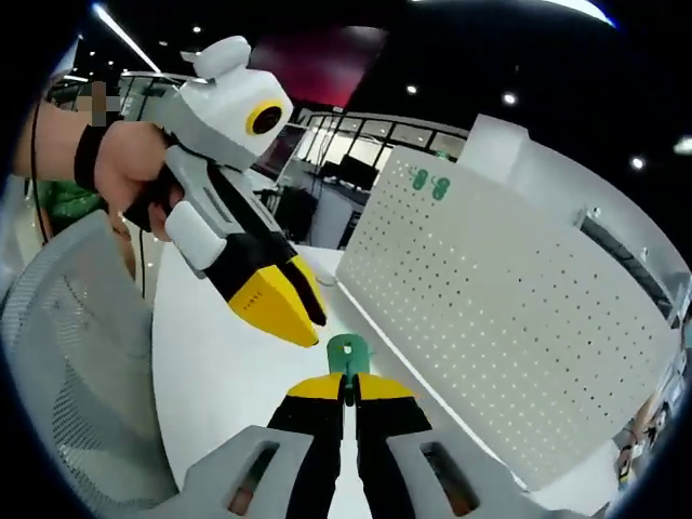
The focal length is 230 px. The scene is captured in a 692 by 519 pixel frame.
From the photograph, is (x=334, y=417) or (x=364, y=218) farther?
(x=364, y=218)

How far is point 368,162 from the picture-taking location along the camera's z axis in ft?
14.90

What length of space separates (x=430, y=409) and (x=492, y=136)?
296.9 centimetres

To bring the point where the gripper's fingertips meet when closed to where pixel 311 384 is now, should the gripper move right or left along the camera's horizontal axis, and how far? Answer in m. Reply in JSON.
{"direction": "left", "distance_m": 0.028}

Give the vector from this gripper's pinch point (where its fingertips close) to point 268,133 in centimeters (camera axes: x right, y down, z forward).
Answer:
(-6.6, -14.6, 0.0)

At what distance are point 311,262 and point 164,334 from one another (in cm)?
44.3

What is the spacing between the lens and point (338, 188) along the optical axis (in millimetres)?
2654

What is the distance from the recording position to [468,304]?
1.096 ft

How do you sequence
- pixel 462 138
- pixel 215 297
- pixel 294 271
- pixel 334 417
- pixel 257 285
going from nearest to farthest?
pixel 334 417, pixel 257 285, pixel 294 271, pixel 215 297, pixel 462 138

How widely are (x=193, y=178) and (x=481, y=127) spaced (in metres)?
3.20

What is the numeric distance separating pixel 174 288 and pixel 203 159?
1.057ft

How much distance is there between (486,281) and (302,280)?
293 mm

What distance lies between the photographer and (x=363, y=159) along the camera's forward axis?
4638 mm

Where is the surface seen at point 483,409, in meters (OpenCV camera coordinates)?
(0.226, 0.239, 0.282)

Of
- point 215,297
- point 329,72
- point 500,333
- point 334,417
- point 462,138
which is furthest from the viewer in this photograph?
point 462,138

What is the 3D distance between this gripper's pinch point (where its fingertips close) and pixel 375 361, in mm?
291

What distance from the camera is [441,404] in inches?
13.42

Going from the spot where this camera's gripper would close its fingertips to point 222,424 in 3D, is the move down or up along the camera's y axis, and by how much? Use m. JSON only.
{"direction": "down", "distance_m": 0.123}

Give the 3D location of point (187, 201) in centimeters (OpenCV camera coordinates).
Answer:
(-7.4, -3.0, 8.1)

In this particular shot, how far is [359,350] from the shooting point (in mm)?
134

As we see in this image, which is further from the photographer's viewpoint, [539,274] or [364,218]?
[364,218]

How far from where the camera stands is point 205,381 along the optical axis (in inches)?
8.68

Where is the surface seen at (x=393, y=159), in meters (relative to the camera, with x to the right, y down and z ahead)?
(0.097, -0.245, 0.471)

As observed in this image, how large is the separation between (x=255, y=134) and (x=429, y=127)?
14.692 feet

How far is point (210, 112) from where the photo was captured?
0.08 metres

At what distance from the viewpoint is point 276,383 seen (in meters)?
0.27
